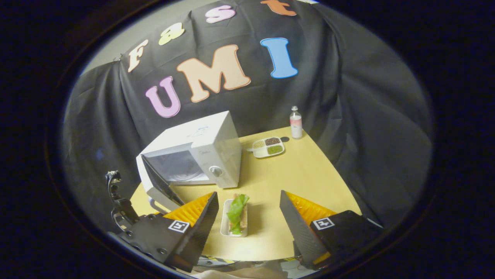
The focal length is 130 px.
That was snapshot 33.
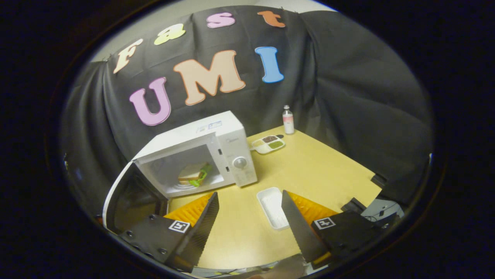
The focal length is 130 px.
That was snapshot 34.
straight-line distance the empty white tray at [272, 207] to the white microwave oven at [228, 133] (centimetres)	28.5
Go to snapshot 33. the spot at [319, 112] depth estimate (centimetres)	69.3
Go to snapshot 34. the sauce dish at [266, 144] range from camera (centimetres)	67.0
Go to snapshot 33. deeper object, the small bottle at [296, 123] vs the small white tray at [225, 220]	small bottle
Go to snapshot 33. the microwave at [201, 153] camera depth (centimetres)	36.7
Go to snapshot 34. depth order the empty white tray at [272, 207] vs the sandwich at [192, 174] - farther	sandwich
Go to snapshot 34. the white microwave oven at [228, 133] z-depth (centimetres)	33.8
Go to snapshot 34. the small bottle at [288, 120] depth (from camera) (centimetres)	67.7
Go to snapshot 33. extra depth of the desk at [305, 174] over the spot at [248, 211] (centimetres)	6.1
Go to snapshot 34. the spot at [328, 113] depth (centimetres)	79.9
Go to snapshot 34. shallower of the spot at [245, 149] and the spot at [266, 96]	spot at [245, 149]
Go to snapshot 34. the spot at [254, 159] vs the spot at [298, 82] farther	spot at [298, 82]
